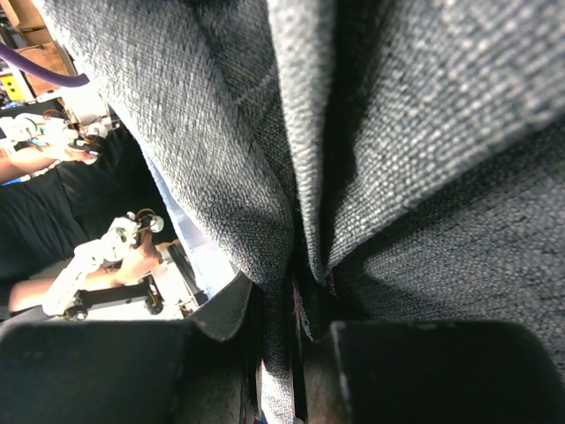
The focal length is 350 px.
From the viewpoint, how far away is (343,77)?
0.241 feet

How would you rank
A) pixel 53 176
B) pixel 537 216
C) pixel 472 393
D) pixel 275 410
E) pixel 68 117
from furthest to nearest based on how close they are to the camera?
pixel 53 176 → pixel 68 117 → pixel 275 410 → pixel 537 216 → pixel 472 393

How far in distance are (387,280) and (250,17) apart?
7.8 centimetres

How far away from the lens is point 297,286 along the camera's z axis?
114mm

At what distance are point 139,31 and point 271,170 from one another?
0.159 ft

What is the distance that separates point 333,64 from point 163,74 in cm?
4.5

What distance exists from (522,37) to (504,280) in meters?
0.046

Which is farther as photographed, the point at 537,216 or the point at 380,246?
the point at 380,246

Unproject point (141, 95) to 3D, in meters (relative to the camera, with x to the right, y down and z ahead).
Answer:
(-0.036, -0.031, 0.090)

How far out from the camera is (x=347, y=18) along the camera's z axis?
0.219ft

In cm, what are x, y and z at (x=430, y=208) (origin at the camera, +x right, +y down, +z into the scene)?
(3.3, -0.1, 7.7)

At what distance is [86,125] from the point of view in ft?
2.699

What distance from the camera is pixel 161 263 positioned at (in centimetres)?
99.1

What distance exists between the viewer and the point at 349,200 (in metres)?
0.083

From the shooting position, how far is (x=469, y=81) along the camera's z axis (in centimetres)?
5.5

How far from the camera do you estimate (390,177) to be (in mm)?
70

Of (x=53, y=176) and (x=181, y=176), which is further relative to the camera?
(x=53, y=176)

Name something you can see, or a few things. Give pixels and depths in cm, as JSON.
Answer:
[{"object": "napkin", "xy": [222, 159], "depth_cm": 9.5}]
